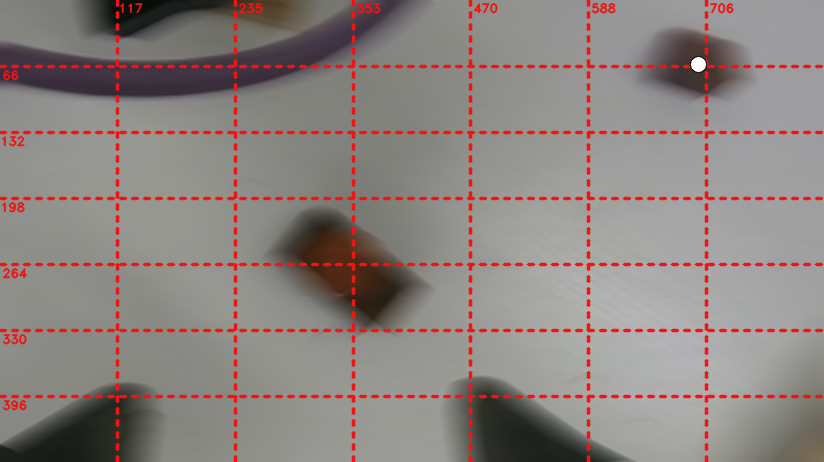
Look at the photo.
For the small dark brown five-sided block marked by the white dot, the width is 25 mm.
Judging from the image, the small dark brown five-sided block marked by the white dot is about 35 mm long.
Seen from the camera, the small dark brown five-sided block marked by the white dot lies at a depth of 325 mm.
